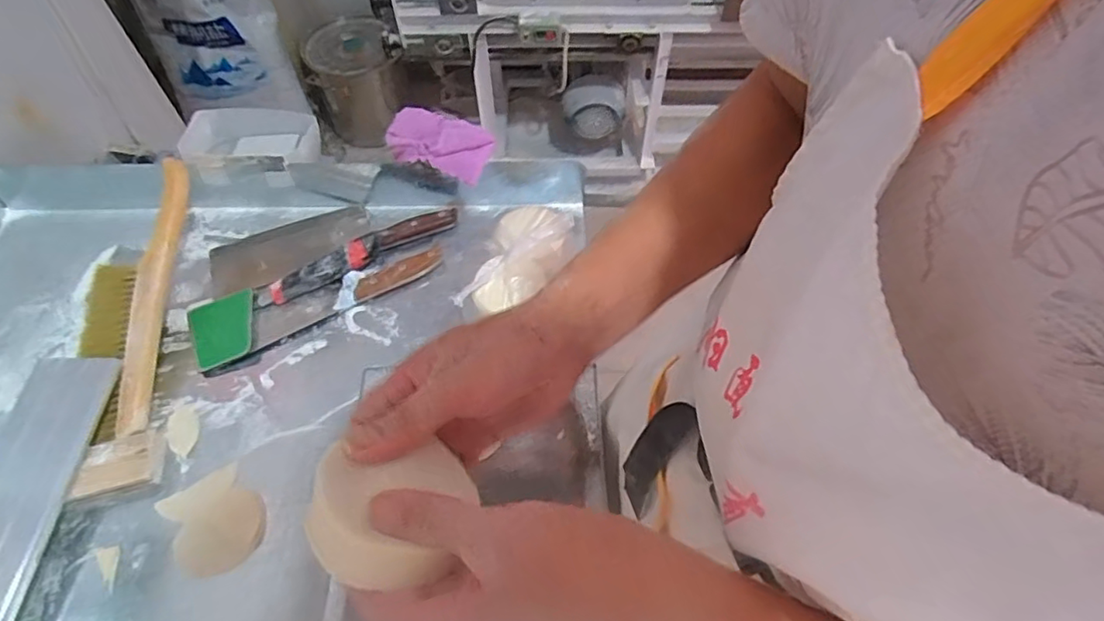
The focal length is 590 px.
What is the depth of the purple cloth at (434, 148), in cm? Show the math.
Opposite edges: (388, 125), (489, 160)
Actual size across the line of sight: about 14.3 cm
Apparent size = sqrt((489 - 388)^2 + (160 - 125)^2) = 107 px
Depth = focal length * actual size / apparent size = 590 * 14.3 / 107 = 78.9 cm
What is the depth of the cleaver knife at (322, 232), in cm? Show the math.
Opposite edges: (210, 268), (457, 217)
Actual size across the line of sight: about 34.6 cm
Apparent size = sqrt((457 - 210)^2 + (268 - 217)^2) = 252 px
Depth = focal length * actual size / apparent size = 590 * 34.6 / 252 = 81.0 cm
